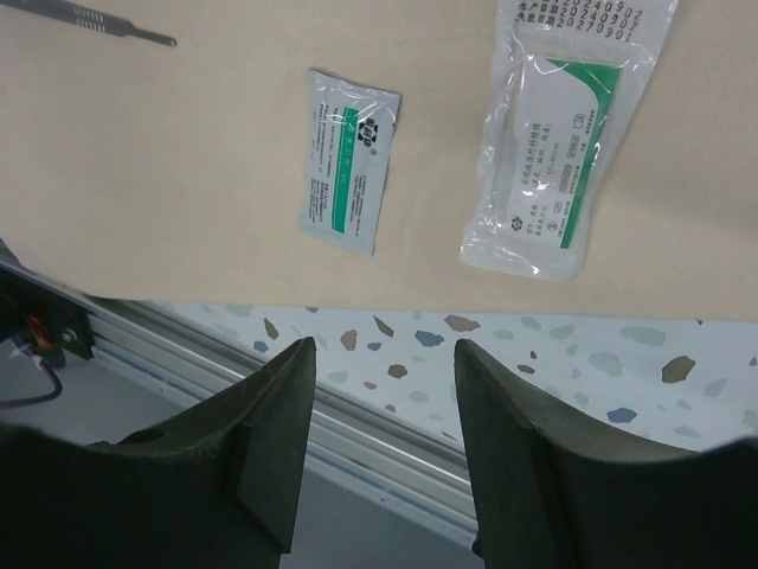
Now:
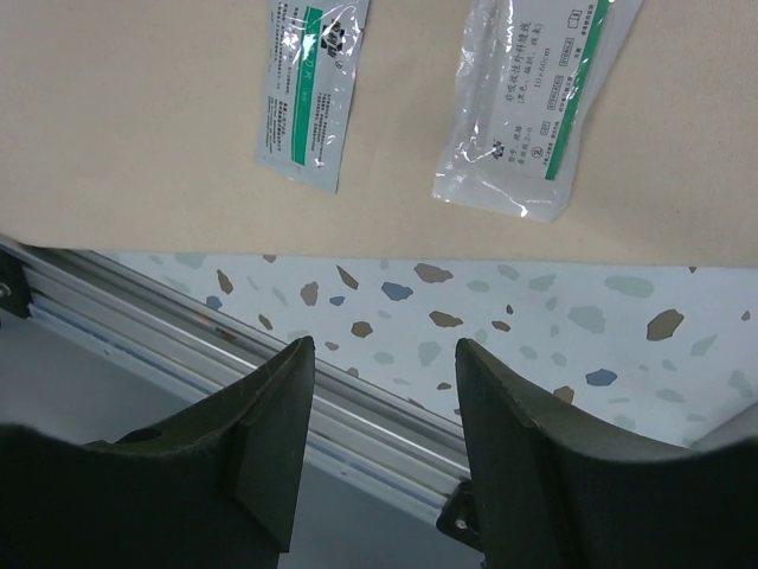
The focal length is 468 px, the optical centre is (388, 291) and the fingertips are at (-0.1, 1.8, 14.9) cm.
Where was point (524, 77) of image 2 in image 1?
[537, 165]
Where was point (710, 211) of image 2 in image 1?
[711, 274]
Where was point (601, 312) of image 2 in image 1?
[618, 358]
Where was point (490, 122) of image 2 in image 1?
[509, 201]
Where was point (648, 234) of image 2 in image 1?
[656, 292]
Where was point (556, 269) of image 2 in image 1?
[574, 321]
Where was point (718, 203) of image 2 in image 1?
[718, 267]
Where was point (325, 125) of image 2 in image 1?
[362, 200]
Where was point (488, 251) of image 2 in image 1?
[511, 306]
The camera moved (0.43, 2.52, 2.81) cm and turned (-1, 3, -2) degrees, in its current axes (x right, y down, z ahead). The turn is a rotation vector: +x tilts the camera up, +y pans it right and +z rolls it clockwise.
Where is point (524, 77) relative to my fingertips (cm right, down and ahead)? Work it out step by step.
Match in image 1: (537, 165)
Lens distortion: small
Corrected for the turn = (537, 165) rotated by (1, -3, 2) degrees = (515, 163)
Shift in y = 163 − 77 = 86 px
Pixels from centre = 163 − 291 = -128 px
Depth = (focal length × move down − pixels from centre × move ahead) / shift = (468 × 2.52 − (-128) × 2.81) / 86 = (1179.36 − (-359.68)) / 86 = 1539.04 / 86 = 17.9 cm
Right of the camera ≈ 5.3 cm
Down from the camera ≈ -8.3 cm
Offset = (right, down, depth) − fingertips = (5.3, -8.3, 17.9) − (-0.1, 1.8, 14.9) = (5.4, -10.1, 3.0) cm
If I closed now, would that point be between the fingertips? no
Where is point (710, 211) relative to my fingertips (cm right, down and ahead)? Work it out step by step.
Match in image 1: (711, 274)
Lens distortion: small
Corrected for the turn = (711, 274) rotated by (1, -3, 2) degrees = (677, 277)
Shift in y = 277 − 211 = 66 px
Pixels from centre = 277 − 291 = -14 px
Depth = (focal length × move down − pixels from centre × move ahead) / shift = (468 × 2.52 − (-14) × 2.81) / 66 = (1179.36 − (-39.34)) / 66 = 1218.7 / 66 = 18.5 cm
Right of the camera ≈ 12.9 cm
Down from the camera ≈ -3.2 cm
Offset = (right, down, depth) − fingertips = (12.9, -3.2, 18.5) − (-0.1, 1.8, 14.9) = (13.0, -5.0, 3.6) cm
If I closed now, would that point be between the fingertips? no
